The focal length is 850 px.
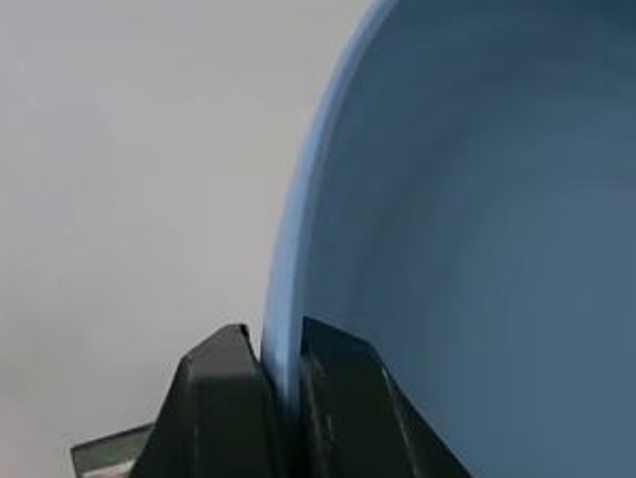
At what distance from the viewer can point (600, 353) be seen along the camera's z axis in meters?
0.157

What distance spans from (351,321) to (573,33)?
0.079 meters

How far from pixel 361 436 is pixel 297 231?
24 mm

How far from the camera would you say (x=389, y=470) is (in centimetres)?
7.1

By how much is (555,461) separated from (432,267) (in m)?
0.038

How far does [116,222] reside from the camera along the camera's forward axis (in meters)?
0.895

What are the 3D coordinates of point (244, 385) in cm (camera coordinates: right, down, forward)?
(-0.7, 1.4, 7.7)

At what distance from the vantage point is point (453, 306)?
0.454 ft

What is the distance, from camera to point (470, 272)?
143mm

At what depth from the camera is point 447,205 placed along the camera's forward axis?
143mm

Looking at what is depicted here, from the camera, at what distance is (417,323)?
13.2 cm

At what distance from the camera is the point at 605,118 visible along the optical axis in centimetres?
17.1

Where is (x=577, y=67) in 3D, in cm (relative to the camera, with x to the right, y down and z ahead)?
(4.7, -3.2, 16.7)

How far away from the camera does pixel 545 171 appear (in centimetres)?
15.9

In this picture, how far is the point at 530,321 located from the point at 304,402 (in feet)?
0.255

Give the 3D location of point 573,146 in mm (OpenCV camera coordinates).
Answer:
(46, -17, 165)
